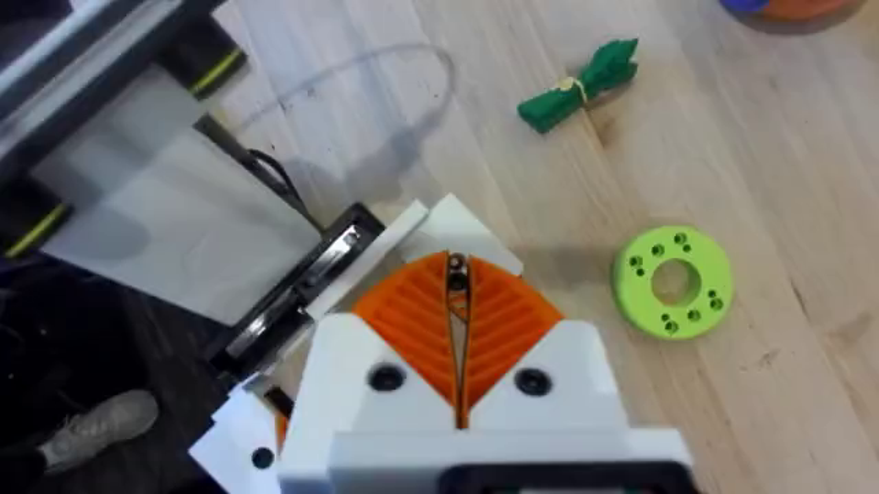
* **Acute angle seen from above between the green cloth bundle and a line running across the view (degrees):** 32°
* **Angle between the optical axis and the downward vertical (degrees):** 2°
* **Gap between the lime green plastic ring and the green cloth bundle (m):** 0.109 metres
